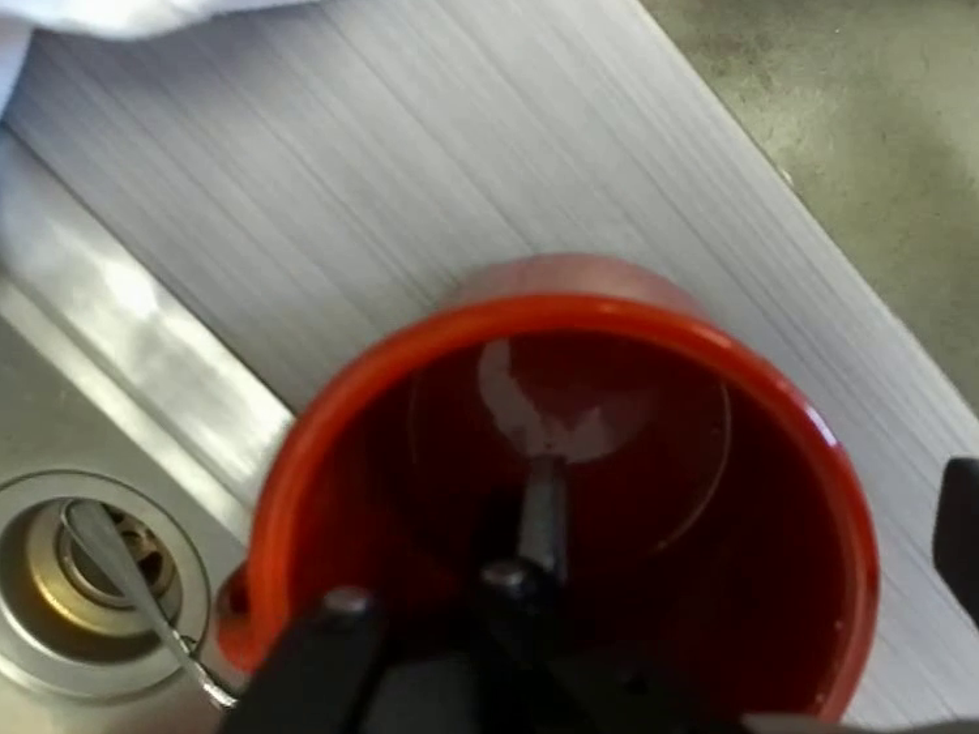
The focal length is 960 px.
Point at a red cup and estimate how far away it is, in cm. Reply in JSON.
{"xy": [571, 365], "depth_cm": 20.1}
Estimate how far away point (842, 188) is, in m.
1.12
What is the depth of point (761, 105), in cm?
109.2
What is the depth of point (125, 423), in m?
0.22
